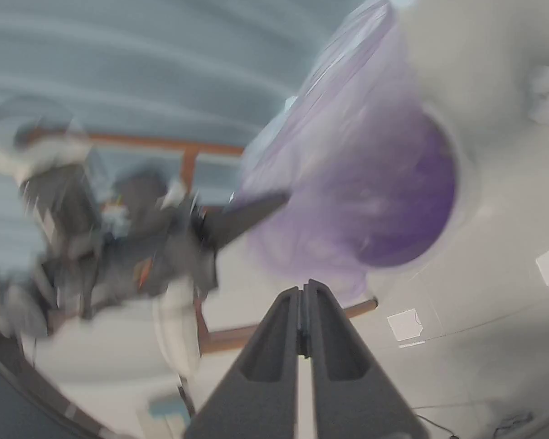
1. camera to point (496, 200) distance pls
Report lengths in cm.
30.3 centimetres from the camera.
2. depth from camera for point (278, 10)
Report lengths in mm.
428 millimetres from the camera.
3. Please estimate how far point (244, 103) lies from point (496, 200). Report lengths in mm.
715 millimetres
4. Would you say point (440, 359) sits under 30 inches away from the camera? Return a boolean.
true
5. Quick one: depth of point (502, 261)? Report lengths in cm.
It's roughly 30.1 centimetres from the lens.
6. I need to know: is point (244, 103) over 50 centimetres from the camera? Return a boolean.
true
